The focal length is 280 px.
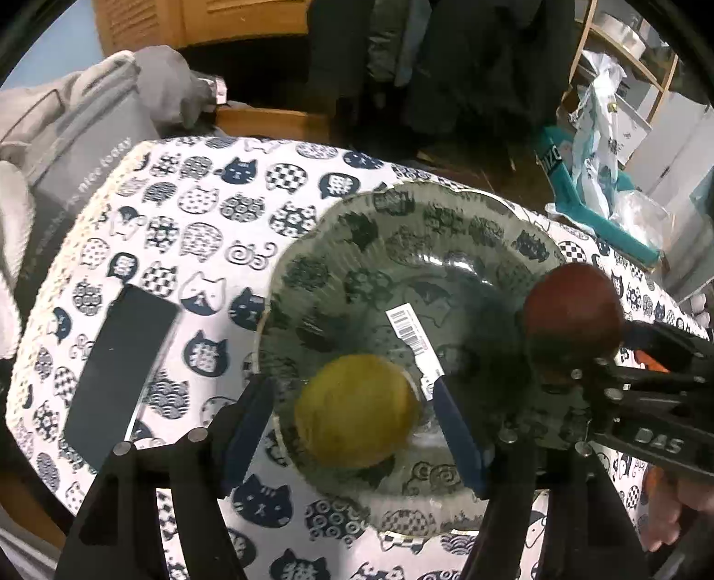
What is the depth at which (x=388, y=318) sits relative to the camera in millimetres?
213

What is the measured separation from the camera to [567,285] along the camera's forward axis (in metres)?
0.125

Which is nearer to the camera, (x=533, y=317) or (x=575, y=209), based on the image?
(x=533, y=317)

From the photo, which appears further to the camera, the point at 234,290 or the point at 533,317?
the point at 234,290

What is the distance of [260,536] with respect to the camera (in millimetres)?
123

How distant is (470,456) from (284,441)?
0.316ft

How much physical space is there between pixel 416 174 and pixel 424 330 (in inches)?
6.13

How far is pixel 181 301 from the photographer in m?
0.201

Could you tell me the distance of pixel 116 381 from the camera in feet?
0.499

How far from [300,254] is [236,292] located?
0.061 metres

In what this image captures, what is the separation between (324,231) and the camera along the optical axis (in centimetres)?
22.7

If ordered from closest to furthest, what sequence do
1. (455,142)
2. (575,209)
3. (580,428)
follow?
(580,428) < (575,209) < (455,142)

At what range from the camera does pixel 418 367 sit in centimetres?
19.7

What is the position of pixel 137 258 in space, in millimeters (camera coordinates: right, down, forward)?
(-206, -32, 207)

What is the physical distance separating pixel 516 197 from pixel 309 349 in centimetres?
55.6

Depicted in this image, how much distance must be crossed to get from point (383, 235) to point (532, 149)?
46.9cm

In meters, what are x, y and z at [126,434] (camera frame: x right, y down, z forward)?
(-0.170, 0.104, 0.136)

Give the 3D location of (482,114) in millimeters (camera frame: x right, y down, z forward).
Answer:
(244, -344, 434)

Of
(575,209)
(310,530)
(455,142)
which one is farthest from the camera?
(455,142)

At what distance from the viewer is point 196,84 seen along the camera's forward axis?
418 mm

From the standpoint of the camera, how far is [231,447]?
66 mm

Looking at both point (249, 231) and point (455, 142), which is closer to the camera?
point (249, 231)

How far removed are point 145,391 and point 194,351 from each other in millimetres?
52
